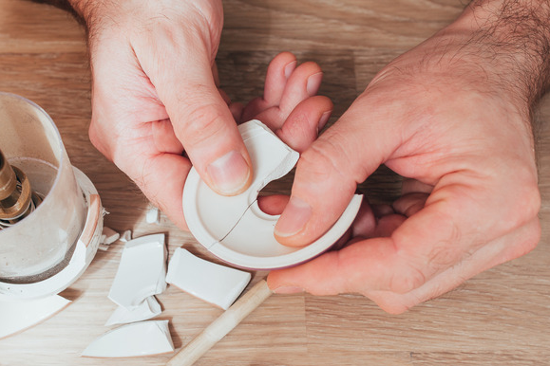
[INFO] the small white shard near <133, 340> camera depth: 383 mm
[INFO] pixel <156, 218> observed depth: 413 mm
[INFO] the wooden dowel stick near <218, 328> depth from viewpoint: 380 mm
[INFO] depth at the white ceramic piece near <245, 215>: 375 mm
[INFO] pixel <434, 328> depth (from camera): 392 mm
[INFO] pixel <548, 326> depth (from camera): 392 mm
[INFO] pixel <325, 321> distance to camera: 392 mm
